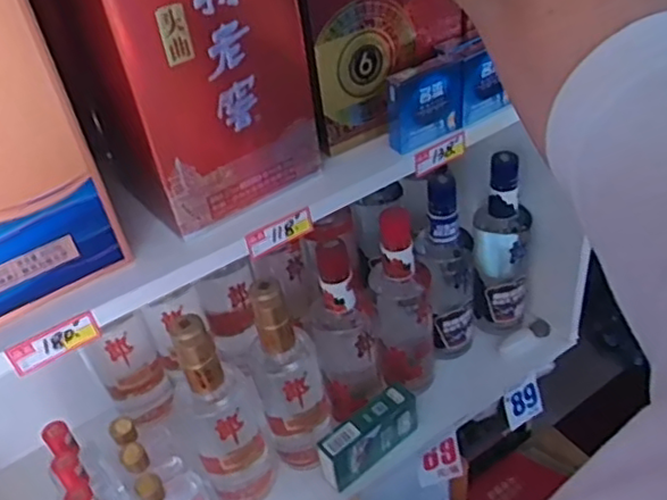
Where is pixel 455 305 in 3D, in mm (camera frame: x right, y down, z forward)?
(152, 69, 826)

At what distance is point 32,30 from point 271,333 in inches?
14.54

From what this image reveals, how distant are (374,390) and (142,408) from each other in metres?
0.296

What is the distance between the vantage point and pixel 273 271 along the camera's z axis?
831 mm

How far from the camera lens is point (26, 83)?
1.224 ft

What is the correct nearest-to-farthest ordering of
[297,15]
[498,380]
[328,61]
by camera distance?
1. [297,15]
2. [328,61]
3. [498,380]

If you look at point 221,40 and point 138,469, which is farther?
point 138,469

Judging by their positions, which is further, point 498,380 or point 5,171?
point 498,380

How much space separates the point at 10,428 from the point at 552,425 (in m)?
1.613

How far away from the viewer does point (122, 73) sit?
0.400m

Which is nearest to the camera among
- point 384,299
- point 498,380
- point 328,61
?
point 328,61

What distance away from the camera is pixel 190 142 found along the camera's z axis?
443mm

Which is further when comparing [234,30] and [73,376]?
[73,376]

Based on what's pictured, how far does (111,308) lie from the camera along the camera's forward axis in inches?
17.53

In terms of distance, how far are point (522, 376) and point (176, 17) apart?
2.176ft

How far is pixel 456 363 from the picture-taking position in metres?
0.871

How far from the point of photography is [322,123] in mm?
517

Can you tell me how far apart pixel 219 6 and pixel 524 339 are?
644 mm

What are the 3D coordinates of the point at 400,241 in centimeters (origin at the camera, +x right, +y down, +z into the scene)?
(7.2, -0.9, 70.4)

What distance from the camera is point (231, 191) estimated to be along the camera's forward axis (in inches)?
18.95

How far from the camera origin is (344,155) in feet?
1.787

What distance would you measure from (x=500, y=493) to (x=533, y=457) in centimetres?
17.9

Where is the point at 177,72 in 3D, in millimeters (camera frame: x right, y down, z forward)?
(-96, -110, 415)
